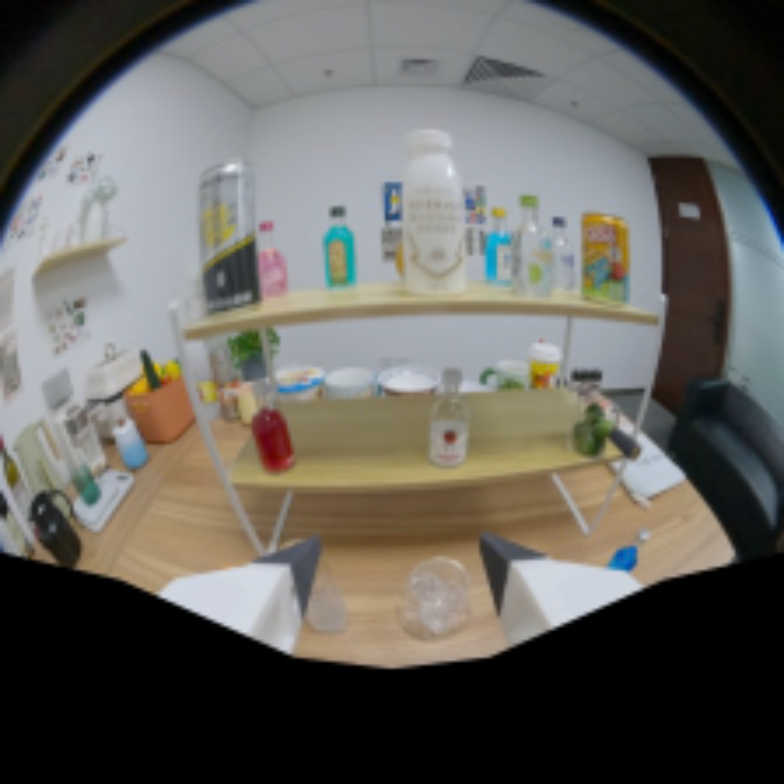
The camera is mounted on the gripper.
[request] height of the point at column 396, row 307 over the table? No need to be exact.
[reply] Its height is 327 millimeters.
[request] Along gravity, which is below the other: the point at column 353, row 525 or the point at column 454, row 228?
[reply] The point at column 353, row 525 is lower.
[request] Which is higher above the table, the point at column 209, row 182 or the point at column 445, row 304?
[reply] It's the point at column 209, row 182.
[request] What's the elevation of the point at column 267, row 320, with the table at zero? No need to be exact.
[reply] Its height is 326 millimeters.
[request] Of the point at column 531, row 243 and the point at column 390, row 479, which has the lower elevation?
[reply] It's the point at column 390, row 479.
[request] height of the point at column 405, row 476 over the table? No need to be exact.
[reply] It's 160 millimeters up.
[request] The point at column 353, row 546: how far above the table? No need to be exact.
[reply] Its height is 0 millimeters.
